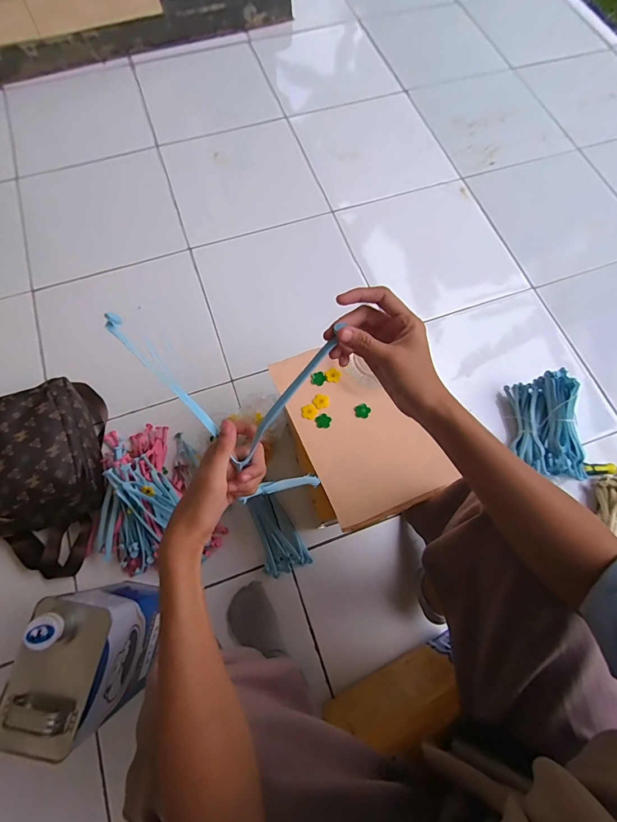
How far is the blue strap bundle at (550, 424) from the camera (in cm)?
78.5
